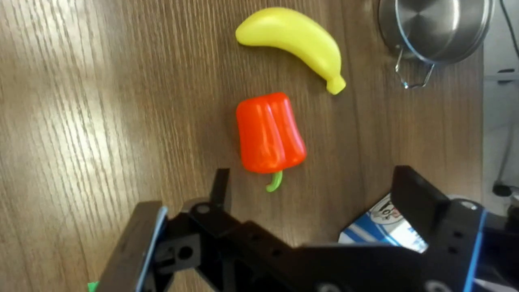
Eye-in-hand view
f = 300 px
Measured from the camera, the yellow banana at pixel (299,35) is 22 centimeters away.
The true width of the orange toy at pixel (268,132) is 5 centimeters.
